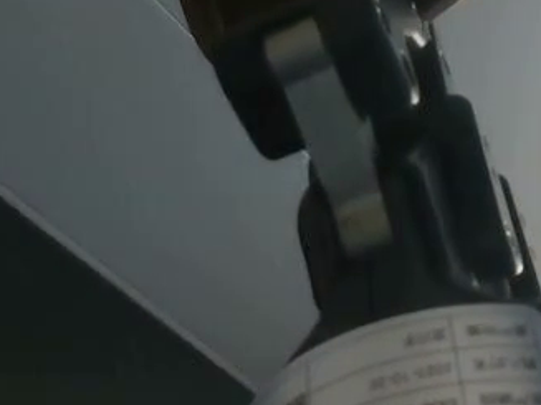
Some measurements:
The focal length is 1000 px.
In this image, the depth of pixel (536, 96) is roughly 110 cm.
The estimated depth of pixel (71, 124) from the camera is 120 cm.
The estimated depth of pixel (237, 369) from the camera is 160 cm.
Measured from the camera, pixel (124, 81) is 114 cm away.
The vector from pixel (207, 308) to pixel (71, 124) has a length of 41 cm.
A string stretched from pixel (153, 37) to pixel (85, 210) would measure 33 cm.
